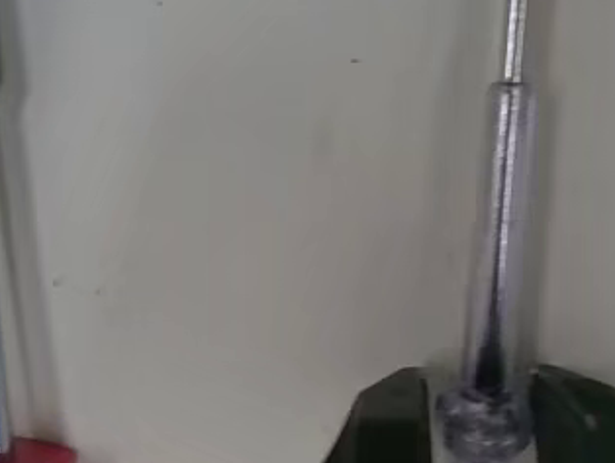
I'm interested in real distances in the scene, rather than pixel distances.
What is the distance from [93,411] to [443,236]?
2.31 inches

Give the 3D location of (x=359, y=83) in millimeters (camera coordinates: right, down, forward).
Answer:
(6, -18, 96)

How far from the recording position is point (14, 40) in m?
0.106

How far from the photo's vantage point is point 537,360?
9.9 cm

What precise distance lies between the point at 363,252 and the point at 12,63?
0.051 m

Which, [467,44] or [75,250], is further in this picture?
[75,250]

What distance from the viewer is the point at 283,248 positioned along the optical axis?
0.338ft

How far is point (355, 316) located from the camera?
0.102 m

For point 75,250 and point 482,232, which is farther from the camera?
point 75,250

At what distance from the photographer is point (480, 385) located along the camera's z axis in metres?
0.091

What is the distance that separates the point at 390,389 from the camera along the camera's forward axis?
0.266 feet

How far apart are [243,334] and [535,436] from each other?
0.042m

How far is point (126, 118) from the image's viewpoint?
0.105 m

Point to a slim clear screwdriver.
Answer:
(496, 238)

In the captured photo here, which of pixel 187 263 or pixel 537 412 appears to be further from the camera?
pixel 187 263

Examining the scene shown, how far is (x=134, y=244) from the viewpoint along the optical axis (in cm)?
10.8

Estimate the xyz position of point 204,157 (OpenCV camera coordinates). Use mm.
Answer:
(-13, -9, 104)
